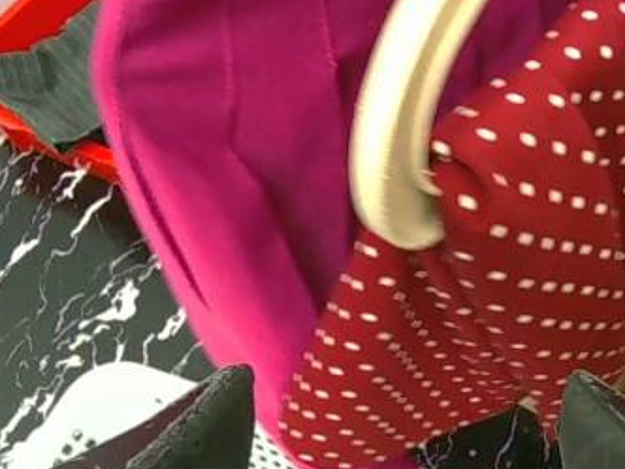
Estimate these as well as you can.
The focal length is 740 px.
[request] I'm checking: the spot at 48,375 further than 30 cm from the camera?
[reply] yes
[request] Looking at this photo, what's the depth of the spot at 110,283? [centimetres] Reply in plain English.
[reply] The spot at 110,283 has a depth from the camera of 67.2 cm.
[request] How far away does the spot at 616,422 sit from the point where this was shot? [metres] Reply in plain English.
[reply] The range from the camera to the spot at 616,422 is 0.103 m.
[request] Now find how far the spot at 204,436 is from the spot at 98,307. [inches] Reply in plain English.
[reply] From the spot at 98,307 to the spot at 204,436 it is 22.4 in.
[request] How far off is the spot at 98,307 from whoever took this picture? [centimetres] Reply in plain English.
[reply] The estimated depth of the spot at 98,307 from the camera is 65.9 cm.
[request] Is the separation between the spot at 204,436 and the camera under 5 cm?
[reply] no
